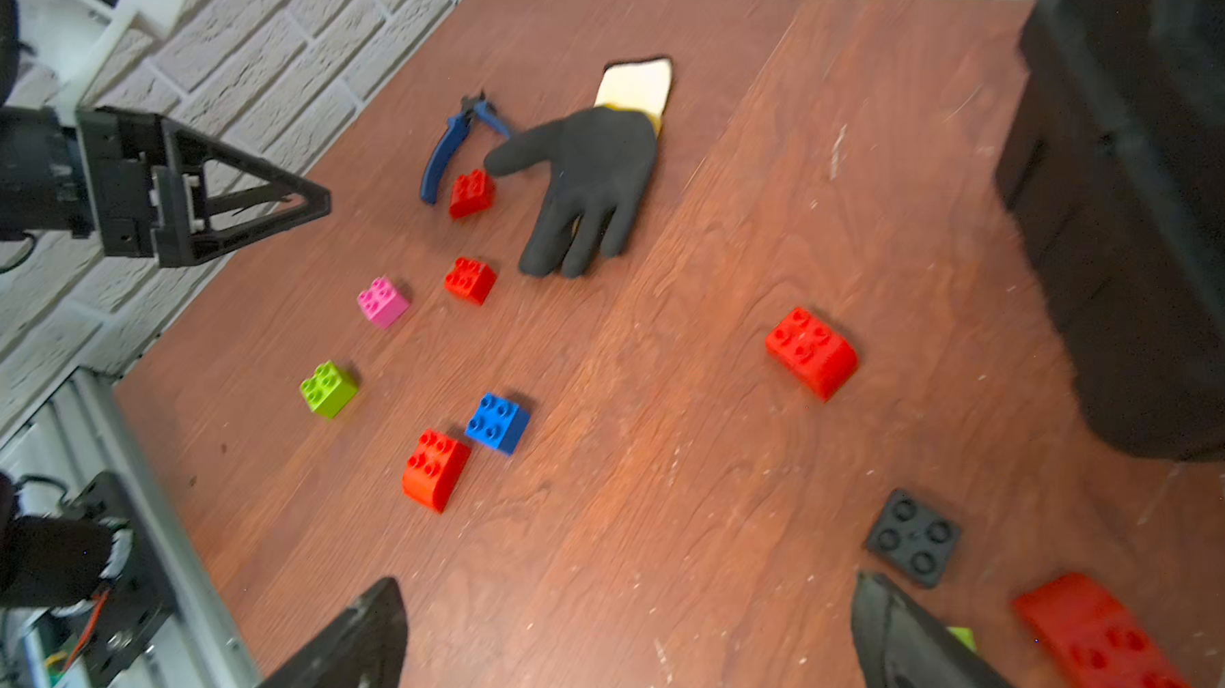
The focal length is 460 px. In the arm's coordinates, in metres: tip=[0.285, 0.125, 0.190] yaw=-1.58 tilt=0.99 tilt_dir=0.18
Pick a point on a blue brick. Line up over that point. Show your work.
Blue brick: pixel (499, 423)
Spot straight below the gripper: (731, 608)
Error right in the picture ~ -0.149 m
Error up in the picture ~ 0.106 m
Picture right, in the arm's axes = (cos(yaw), sin(yaw)) = (cos(-1.58), sin(-1.58)) = (-0.009, -1.000)
Picture up, in the arm's axes = (-sin(yaw), cos(yaw)) = (1.000, -0.009)
Move = error right * picture right + error up * picture up = -0.149 * (-0.009, -1.000) + 0.106 * (1.000, -0.009) = (0.107, 0.148) m
Target = tip + move = (0.285, 0.125) + (0.107, 0.148) = (0.392, 0.273) m
Distance to move = sqrt(0.107**2 + 0.148**2) = 0.183 m
Lined up before moving (within 0.02 m)? 0.183 >= 0.02, so no
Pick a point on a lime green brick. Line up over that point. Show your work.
Lime green brick: pixel (330, 389)
Spot straight below the gripper: (731, 608)
Error right in the picture ~ -0.320 m
Error up in the picture ~ 0.152 m
Picture right, in the arm's axes = (cos(yaw), sin(yaw)) = (cos(-1.58), sin(-1.58)) = (-0.009, -1.000)
Picture up, in the arm's axes = (-sin(yaw), cos(yaw)) = (1.000, -0.009)
Move = error right * picture right + error up * picture up = -0.320 * (-0.009, -1.000) + 0.152 * (1.000, -0.009) = (0.155, 0.319) m
Target = tip + move = (0.285, 0.125) + (0.155, 0.319) = (0.440, 0.444) m
Distance to move = sqrt(0.155**2 + 0.319**2) = 0.355 m
Lined up before moving (within 0.02 m)? 0.355 >= 0.02, so no
